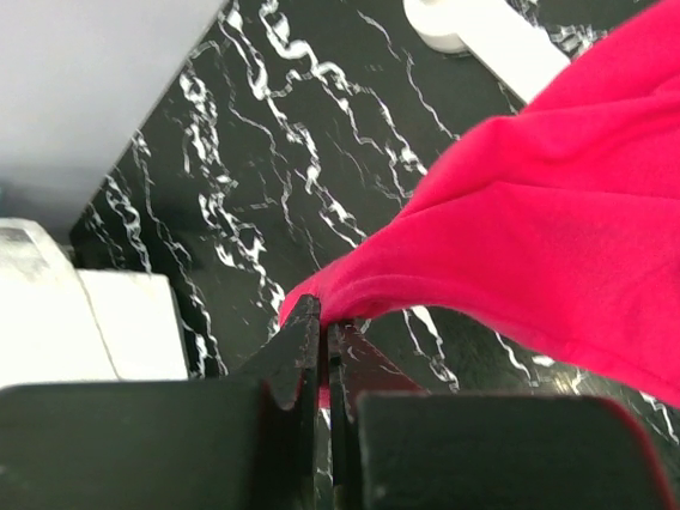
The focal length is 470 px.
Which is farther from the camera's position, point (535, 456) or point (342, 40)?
point (342, 40)

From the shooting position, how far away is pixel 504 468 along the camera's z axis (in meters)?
0.032

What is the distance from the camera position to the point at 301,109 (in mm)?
371

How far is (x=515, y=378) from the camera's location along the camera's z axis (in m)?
0.276

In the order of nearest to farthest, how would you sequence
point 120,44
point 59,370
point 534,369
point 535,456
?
point 535,456
point 534,369
point 59,370
point 120,44

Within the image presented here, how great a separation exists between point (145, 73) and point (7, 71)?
0.113 m

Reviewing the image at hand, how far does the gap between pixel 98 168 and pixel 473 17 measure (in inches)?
16.86

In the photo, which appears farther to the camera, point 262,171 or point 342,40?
point 262,171

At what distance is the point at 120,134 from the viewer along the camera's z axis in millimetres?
492

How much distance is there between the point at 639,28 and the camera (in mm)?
218

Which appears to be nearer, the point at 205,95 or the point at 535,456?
the point at 535,456

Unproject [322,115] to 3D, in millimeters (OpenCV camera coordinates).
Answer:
(-14, -108, 359)

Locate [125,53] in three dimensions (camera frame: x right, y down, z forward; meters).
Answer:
(-0.196, -0.184, 0.418)

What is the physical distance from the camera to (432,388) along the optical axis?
79mm

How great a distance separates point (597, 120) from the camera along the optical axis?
214 mm

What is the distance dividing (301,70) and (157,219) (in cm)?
21.7

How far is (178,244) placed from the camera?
454 millimetres

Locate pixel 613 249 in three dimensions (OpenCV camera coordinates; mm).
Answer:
(127, -3, 217)

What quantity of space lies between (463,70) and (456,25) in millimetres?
30

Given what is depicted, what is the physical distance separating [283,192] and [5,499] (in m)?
0.358

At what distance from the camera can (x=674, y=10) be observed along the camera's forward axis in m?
0.212

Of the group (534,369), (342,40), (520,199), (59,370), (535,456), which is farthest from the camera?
(59,370)

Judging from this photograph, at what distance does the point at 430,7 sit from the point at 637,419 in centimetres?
29.2
